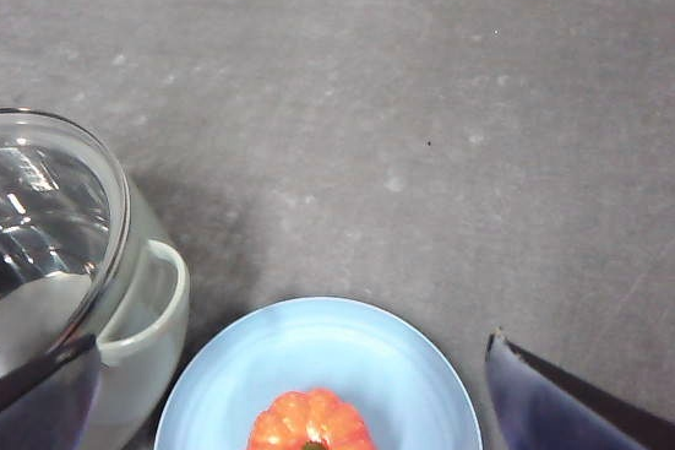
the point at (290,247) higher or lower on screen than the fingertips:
higher
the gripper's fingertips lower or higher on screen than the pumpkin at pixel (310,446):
higher
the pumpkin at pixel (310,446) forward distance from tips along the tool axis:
12.4 centimeters
